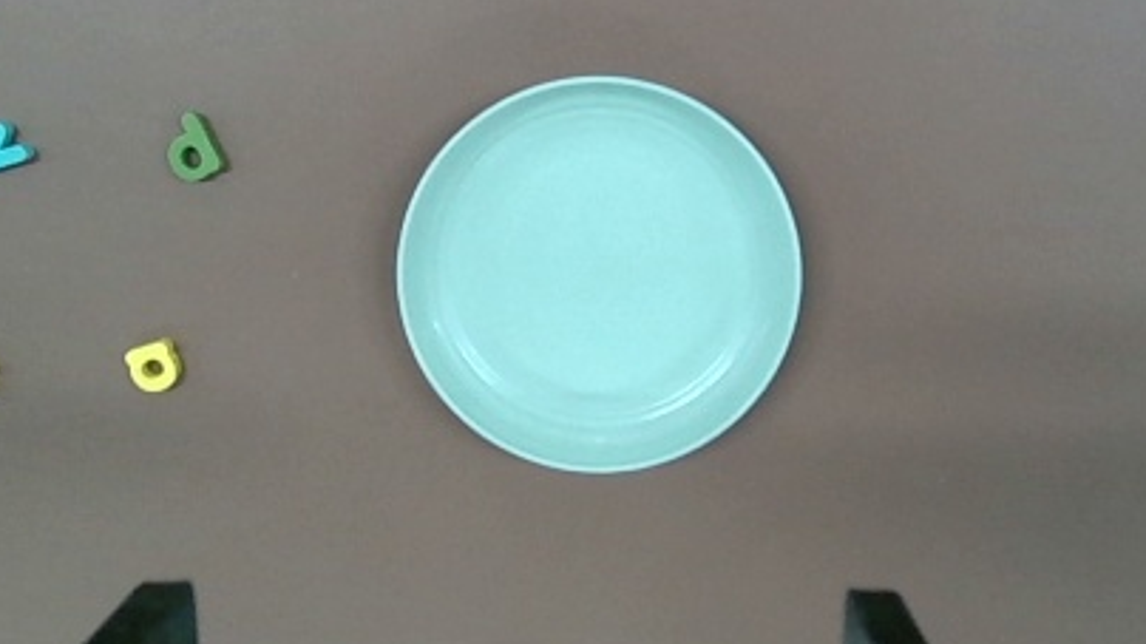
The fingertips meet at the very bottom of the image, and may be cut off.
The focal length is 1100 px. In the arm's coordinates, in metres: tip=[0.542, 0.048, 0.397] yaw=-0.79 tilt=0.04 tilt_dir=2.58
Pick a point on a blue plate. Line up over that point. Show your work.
Blue plate: at (599, 273)
Going straight down, the gripper lands at: (608, 234)
Error right in the picture ~ -0.004 m
Error up in the picture ~ -0.021 m
Picture right, in the arm's axes = (cos(yaw), sin(yaw)) = (cos(-0.79), sin(-0.79)) = (0.704, -0.710)
Picture up, in the arm's axes = (-sin(yaw), cos(yaw)) = (0.710, 0.704)
Move = error right * picture right + error up * picture up = -0.004 * (0.704, -0.710) + (-0.021) * (0.710, 0.704) = (-0.018, -0.012) m
Goal = tip + move = (0.542, 0.048) + (-0.018, -0.012) = (0.524, 0.036) m
Length of the move = sqrt((-0.018)**2 + (-0.012)**2) = 0.022 m
Already lined up (within 0.02 m)? 0.022 >= 0.02, so no
